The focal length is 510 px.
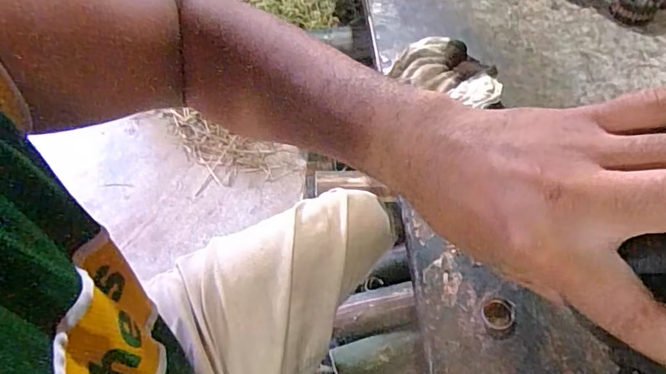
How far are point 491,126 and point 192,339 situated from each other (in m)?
0.417

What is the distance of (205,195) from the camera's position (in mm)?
1272

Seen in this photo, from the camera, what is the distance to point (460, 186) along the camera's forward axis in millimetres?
236

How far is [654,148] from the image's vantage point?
198mm

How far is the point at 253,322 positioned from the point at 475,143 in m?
0.406

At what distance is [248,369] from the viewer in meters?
0.553

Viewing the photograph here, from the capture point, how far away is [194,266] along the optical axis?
61.5cm

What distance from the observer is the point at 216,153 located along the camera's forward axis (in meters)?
1.342

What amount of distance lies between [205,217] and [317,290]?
69.0cm

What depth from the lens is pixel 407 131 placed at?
262 mm

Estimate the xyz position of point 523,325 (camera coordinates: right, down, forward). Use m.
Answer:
(0.193, 0.140, 0.520)

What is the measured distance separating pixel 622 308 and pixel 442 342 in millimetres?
341

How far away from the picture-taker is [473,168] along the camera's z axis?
0.235 metres

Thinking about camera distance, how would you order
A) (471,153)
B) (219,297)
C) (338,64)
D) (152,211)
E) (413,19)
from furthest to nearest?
(152,211)
(413,19)
(219,297)
(338,64)
(471,153)

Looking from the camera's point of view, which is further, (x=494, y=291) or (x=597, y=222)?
(x=494, y=291)

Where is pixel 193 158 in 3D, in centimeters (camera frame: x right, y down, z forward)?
(-36.5, -7.5, 133.6)

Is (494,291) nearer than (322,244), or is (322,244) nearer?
(494,291)

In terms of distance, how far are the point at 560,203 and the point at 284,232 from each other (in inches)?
18.23

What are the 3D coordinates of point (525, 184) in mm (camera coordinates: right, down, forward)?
(81, -1, 216)

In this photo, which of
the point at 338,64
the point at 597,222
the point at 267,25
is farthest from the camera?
the point at 267,25

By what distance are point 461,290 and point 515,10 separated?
47.1 cm

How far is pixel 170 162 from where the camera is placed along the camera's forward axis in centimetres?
133.1

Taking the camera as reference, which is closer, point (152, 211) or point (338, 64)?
point (338, 64)
